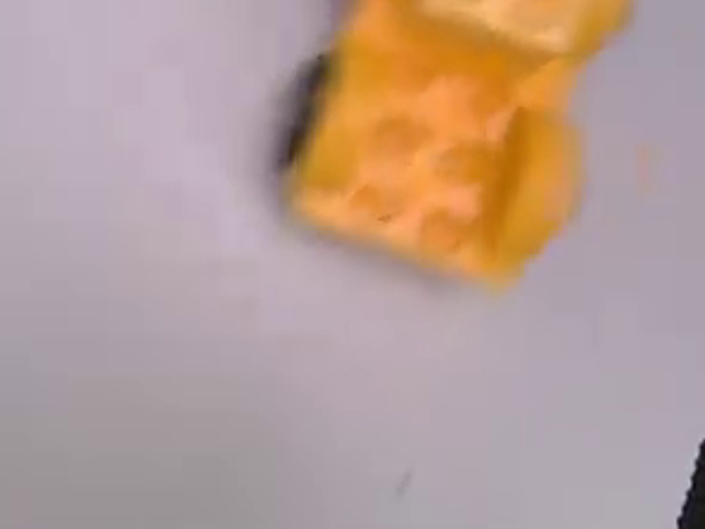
- Length of the straight line joining the spot at pixel (642, 501) and the spot at pixel (312, 131)? Answer in centimetres. Reply in plain English.
- 12.0 centimetres
- Length of the straight line joining the spot at pixel (103, 236) and the spot at pixel (58, 394)? Answer in centimetres. Reply in plain English.
- 3.7 centimetres
- Length of the straight line joining the spot at pixel (601, 138) and the spot at pixel (608, 17)? Answer in centimetres. Reply in plain English.
- 4.1 centimetres
- the depth at the spot at pixel (103, 236)? Answer in centimetres. Reply in plain English.
- Roughly 20.7 centimetres from the viewpoint.
- Range to the spot at pixel (642, 501)? Answer in centimetres. Reply in plain English.
- I'd estimate 23.7 centimetres.
- What's the range from the camera to the spot at pixel (312, 131)? Answer in centimetres. Reply in plain English.
- That's 20.0 centimetres.
- Tell me if the spot at pixel (601, 138) is nearer to the camera than 10 centimetres. True or false?
- false
